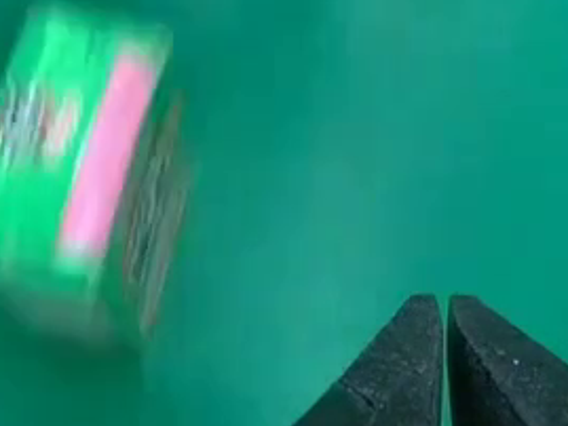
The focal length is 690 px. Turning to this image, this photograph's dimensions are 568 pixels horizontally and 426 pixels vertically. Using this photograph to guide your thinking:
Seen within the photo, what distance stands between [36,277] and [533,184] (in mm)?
238

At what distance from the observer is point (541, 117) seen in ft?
1.109

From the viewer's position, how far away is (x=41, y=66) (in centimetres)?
18.8

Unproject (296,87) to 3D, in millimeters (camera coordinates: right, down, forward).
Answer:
(7, -60, 331)

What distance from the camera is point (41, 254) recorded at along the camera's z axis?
0.569ft

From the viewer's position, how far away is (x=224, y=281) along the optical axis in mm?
299

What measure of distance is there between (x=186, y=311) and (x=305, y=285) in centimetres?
5.1

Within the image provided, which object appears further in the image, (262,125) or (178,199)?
(262,125)

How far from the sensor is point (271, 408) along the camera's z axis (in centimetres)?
28.4

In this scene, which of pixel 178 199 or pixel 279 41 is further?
pixel 279 41

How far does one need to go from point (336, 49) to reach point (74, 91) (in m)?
0.180

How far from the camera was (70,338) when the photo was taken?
0.287m

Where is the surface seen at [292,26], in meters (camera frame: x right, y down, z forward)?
(0.005, -0.093, 0.341)

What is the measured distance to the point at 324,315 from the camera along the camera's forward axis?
297 mm

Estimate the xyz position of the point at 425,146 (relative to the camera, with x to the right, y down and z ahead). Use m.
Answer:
(0.069, -0.032, 0.327)

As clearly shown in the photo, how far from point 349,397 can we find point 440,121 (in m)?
0.278

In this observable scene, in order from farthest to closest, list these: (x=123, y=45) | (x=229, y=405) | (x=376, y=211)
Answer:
(x=376, y=211) → (x=229, y=405) → (x=123, y=45)

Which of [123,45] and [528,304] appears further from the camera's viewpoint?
[528,304]

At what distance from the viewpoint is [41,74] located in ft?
0.613

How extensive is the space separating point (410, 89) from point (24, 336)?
20.4 cm

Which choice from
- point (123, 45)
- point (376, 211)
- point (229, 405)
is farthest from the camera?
point (376, 211)

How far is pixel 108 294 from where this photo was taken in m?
0.195
